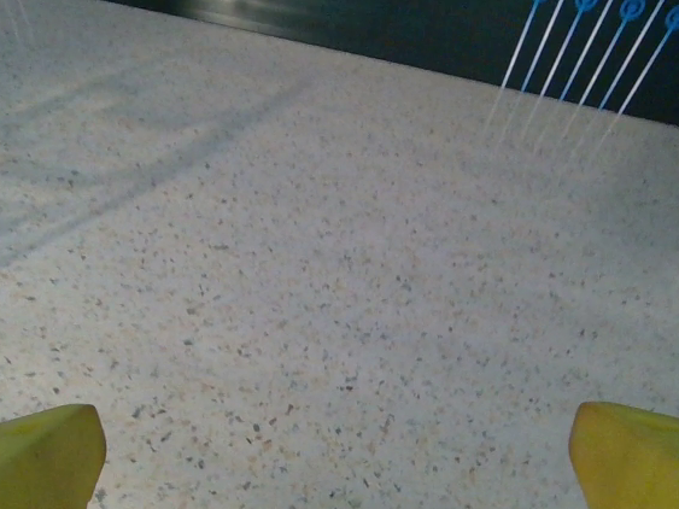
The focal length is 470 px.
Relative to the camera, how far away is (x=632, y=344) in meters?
0.249

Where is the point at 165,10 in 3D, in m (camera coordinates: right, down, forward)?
(-0.172, -0.242, 0.459)

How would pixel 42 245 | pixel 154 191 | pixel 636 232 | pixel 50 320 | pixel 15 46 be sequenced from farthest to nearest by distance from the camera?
pixel 15 46 > pixel 636 232 > pixel 154 191 > pixel 42 245 > pixel 50 320

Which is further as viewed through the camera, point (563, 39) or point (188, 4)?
point (188, 4)

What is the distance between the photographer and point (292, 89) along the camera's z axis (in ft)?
1.275

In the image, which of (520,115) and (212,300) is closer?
(212,300)

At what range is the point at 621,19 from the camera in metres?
0.394

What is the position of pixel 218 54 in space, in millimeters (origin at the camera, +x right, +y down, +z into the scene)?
(-107, -177, 414)

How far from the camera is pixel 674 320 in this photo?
0.872 feet

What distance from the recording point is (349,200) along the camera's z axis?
0.297 m

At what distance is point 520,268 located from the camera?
10.91 inches

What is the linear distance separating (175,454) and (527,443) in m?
0.145

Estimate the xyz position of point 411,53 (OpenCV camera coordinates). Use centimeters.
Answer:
(6.8, -18.9, 44.3)

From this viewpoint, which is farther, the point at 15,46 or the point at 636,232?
the point at 15,46

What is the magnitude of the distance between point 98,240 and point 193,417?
115mm

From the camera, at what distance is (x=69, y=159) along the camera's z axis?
11.26 inches

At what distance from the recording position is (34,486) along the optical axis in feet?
0.239

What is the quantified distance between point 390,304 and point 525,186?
6.31 inches

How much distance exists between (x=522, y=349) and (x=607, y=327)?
5.6 cm

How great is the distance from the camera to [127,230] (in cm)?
25.2

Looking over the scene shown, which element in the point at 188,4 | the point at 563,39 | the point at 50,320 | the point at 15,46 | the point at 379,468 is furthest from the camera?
the point at 188,4

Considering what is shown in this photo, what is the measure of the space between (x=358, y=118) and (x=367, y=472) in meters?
0.267

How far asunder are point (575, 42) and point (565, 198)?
171 mm
